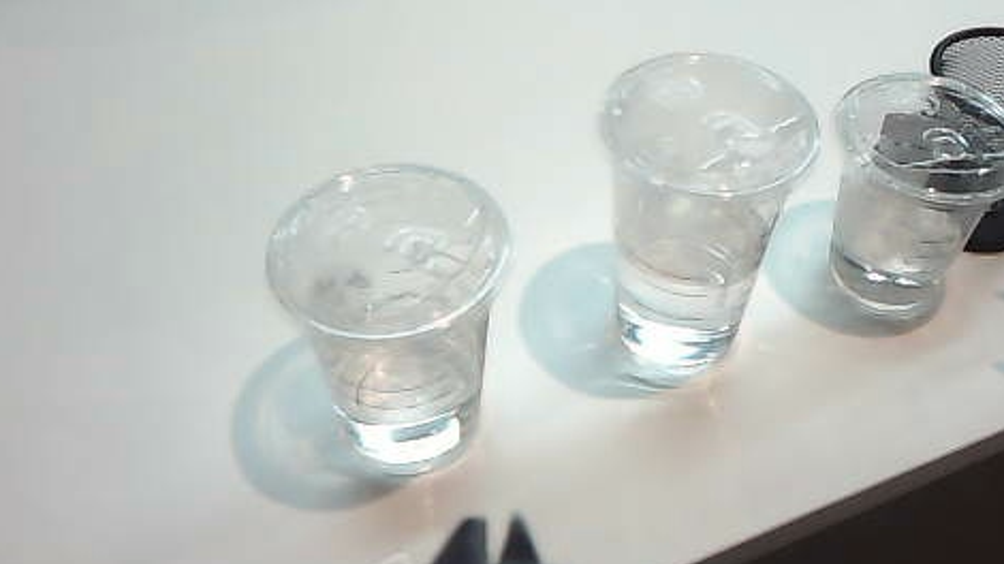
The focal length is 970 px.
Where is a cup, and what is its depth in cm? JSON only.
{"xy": [387, 261], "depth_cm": 38.6}
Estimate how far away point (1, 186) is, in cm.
57.4
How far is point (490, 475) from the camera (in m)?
0.452
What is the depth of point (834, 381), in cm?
49.8
